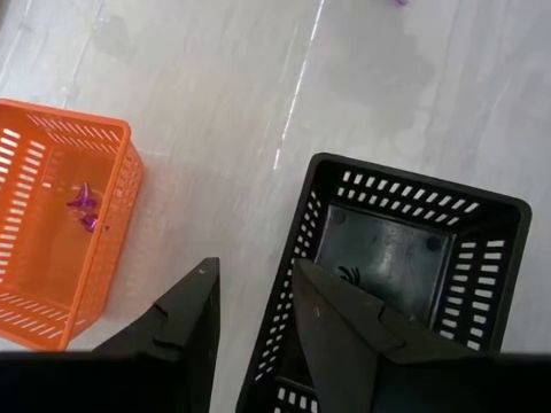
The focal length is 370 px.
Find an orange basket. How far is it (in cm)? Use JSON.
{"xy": [25, 270], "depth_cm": 30.0}
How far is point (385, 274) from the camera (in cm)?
24.3
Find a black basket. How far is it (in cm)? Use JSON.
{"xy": [412, 234], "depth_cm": 24.3}
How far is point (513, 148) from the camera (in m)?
0.241
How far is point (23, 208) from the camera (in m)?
0.301
